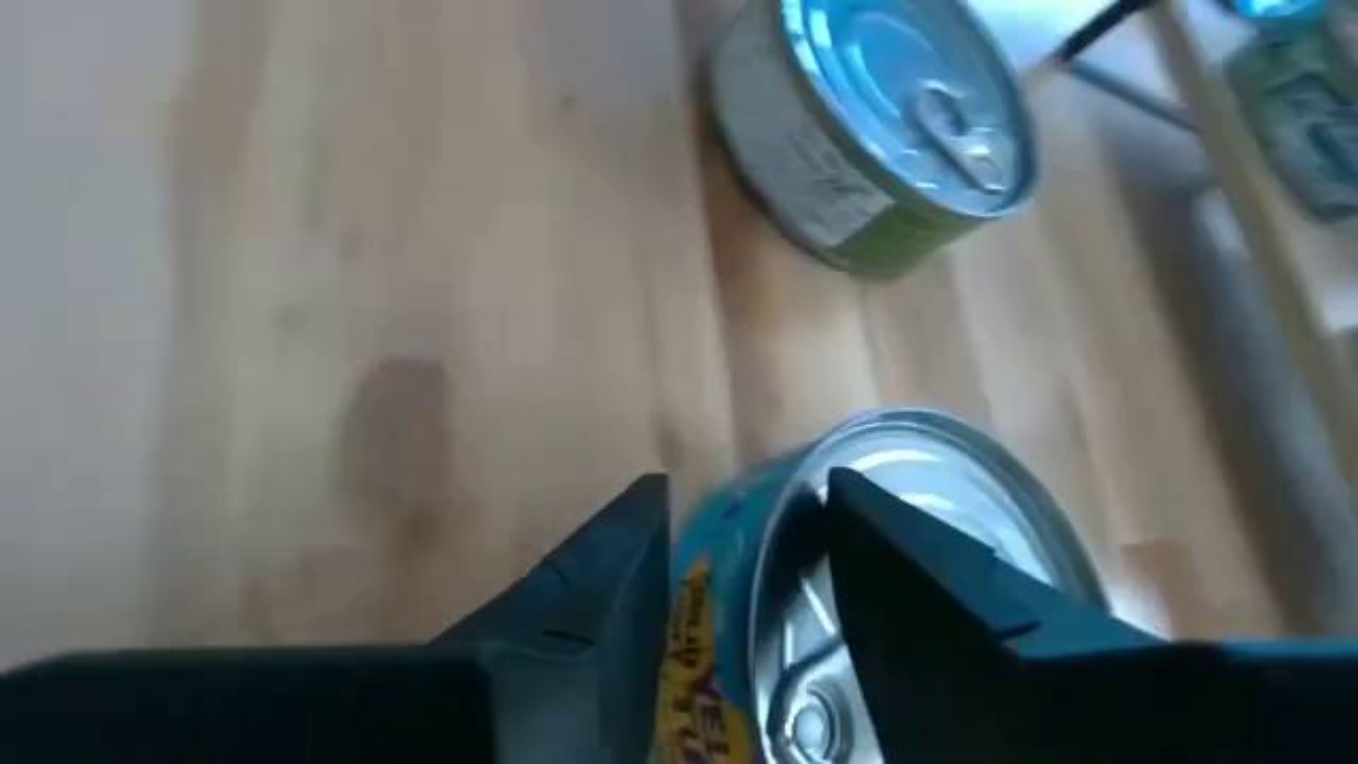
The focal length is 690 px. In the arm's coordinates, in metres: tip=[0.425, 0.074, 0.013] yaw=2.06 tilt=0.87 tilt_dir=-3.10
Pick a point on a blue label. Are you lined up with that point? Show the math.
Blue label: at (728, 535)
Where the gripper would land if lowered vertically: (760, 501)
Offset right in the picture ≈ -0.006 m
Offset up in the picture ≈ -0.006 m
Picture right, in the arm's axes = (cos(yaw), sin(yaw)) = (cos(2.06), sin(2.06)) = (-0.470, 0.883)
Picture up, in the arm's axes = (-sin(yaw), cos(yaw)) = (-0.883, -0.470)
Move = offset right · picture right + offset up · picture up = -0.006 · (-0.470, 0.883) + (-0.006) · (-0.883, -0.470) = (0.008, -0.002) m
Goal = tip + move = (0.425, 0.074) + (0.008, -0.002) = (0.433, 0.072) m
Distance to move = √(0.008² + (-0.002)²) = 0.008 m
Lined up (within 0.02 m)? 0.008 < 0.02, so yes
